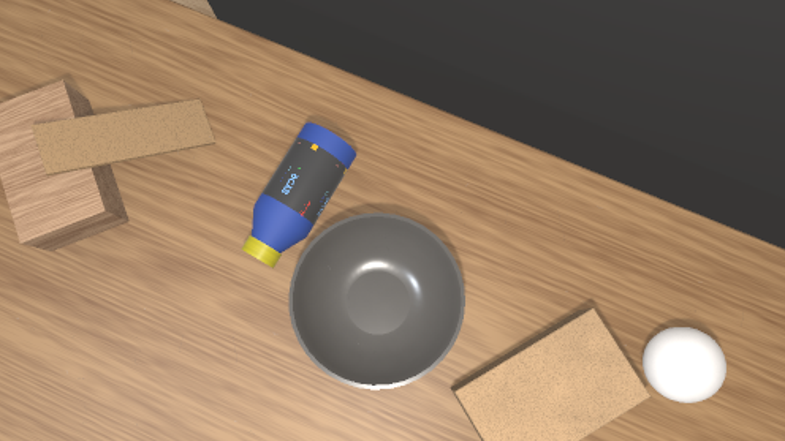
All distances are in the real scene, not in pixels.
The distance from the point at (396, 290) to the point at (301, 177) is 120 mm.
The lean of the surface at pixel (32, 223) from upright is 90 degrees.
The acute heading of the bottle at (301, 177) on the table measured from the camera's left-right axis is 60 degrees.
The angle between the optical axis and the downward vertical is 11 degrees.
